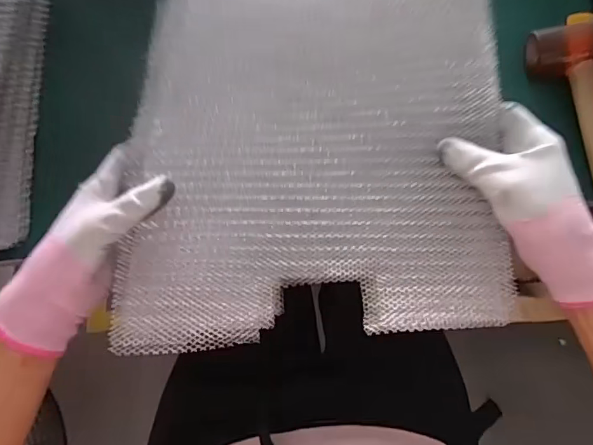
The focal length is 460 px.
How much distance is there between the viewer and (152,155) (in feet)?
1.218

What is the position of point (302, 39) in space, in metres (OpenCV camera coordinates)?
(0.006, -0.158, 0.388)

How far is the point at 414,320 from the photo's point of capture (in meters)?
0.330

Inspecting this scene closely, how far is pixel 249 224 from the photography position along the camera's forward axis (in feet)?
1.160

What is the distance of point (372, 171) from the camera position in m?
0.353

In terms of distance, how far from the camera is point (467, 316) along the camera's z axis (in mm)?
325

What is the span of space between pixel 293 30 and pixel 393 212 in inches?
7.14

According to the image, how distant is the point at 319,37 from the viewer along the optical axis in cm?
38.5

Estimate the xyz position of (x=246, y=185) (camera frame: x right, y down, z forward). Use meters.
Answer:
(-0.038, -0.030, 0.363)

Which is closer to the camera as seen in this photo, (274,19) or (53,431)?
(274,19)

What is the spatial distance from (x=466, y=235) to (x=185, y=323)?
0.214 m

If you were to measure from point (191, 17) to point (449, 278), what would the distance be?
31.3cm

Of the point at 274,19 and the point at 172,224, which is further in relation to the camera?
the point at 274,19

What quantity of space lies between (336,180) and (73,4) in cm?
57.1

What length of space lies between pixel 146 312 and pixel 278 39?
0.806 feet

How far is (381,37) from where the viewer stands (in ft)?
1.223

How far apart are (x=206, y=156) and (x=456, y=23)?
0.755ft

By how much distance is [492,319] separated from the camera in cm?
32.3

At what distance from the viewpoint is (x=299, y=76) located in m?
0.382

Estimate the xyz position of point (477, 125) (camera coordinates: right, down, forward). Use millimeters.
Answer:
(141, -76, 348)

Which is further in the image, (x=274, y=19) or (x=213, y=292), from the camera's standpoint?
(x=274, y=19)

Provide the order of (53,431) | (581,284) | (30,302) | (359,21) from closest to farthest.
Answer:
(581,284) < (30,302) < (359,21) < (53,431)

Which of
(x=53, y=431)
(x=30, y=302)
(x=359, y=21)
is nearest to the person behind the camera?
(x=30, y=302)
